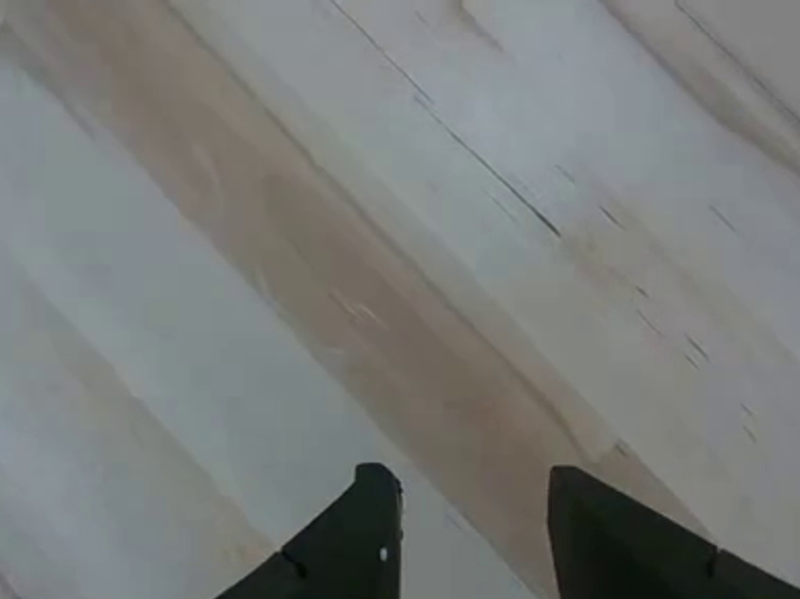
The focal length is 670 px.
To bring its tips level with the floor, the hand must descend 62 mm.
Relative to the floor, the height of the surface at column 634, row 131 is 0 mm.
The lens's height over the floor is 170 mm.
